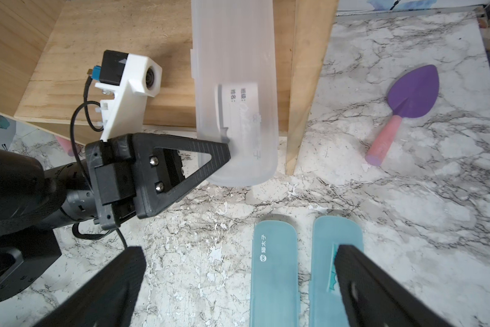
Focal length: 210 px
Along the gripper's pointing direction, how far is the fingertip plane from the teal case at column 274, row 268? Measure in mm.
156
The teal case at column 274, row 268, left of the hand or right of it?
right
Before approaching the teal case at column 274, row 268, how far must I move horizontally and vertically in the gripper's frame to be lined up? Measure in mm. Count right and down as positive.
65, 238
